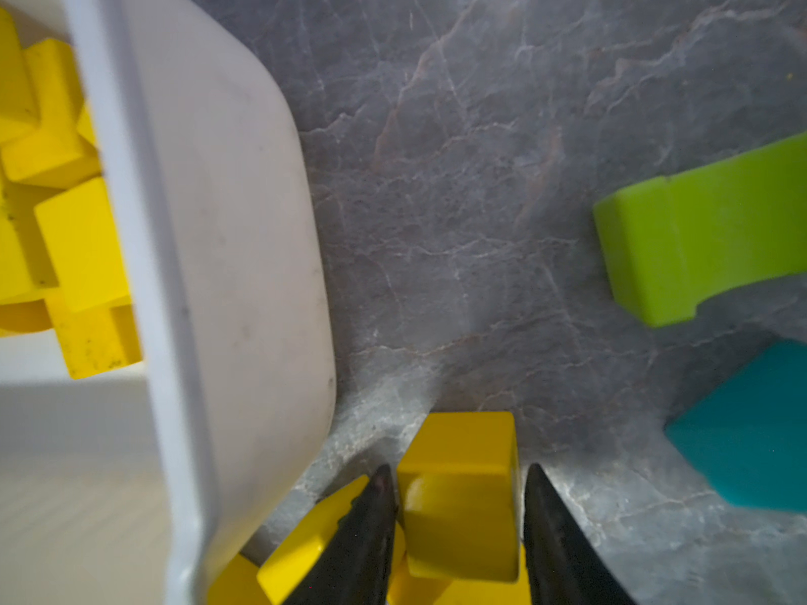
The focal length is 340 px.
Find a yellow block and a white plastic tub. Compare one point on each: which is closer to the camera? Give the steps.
Yellow block: at (458, 471), depth ≈ 8.3 cm
White plastic tub: at (202, 160), depth ≈ 6.2 cm
Depths: 6.2 < 8.3
Closer: white plastic tub
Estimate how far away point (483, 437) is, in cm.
9.6
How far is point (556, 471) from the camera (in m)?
0.110
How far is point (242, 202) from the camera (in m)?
0.072
